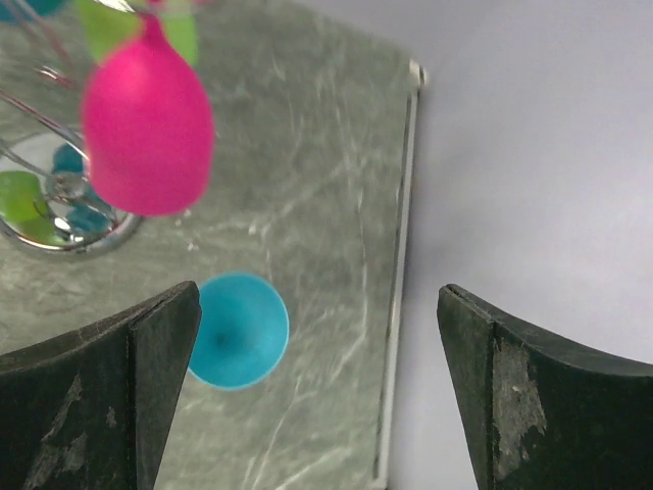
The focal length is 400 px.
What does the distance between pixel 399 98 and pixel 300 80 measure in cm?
16.7

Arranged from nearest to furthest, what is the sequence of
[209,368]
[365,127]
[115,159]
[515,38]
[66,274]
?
1. [115,159]
2. [209,368]
3. [66,274]
4. [515,38]
5. [365,127]

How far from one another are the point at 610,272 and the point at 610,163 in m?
0.093

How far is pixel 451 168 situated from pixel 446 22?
0.234 meters

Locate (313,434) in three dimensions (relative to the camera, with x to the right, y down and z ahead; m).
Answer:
(-0.023, 0.217, 0.451)

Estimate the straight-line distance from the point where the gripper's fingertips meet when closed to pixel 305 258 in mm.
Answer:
362

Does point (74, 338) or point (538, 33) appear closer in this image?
point (74, 338)

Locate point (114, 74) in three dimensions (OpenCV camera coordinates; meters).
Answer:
(-0.116, -0.088, 0.209)

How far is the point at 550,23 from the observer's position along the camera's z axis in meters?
0.444

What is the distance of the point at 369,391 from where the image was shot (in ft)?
1.605

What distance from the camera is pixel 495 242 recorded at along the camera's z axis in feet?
1.459

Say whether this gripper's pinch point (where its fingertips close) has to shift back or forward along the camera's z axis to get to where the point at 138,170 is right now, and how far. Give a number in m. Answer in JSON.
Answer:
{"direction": "forward", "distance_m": 0.093}

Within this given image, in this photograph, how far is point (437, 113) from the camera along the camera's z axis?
0.648 meters

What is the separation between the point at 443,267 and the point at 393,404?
0.187 m

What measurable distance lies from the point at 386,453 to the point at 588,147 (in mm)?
398

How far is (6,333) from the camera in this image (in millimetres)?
378

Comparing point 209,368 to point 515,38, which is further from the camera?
point 515,38

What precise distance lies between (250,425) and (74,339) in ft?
1.227

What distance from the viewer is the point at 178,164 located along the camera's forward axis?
251mm

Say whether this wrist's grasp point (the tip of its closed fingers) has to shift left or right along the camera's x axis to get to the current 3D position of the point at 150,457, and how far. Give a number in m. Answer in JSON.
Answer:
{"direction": "left", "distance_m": 0.047}

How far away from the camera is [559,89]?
0.407 meters

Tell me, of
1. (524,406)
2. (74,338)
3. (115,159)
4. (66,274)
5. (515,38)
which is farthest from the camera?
(515,38)

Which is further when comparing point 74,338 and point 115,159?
point 115,159

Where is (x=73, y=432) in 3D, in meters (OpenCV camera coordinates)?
(-0.051, 0.037, 0.077)

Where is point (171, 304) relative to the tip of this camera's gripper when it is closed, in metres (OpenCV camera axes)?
(-0.049, 0.003, -0.021)

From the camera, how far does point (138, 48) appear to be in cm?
20.3

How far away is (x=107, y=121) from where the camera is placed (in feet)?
0.726
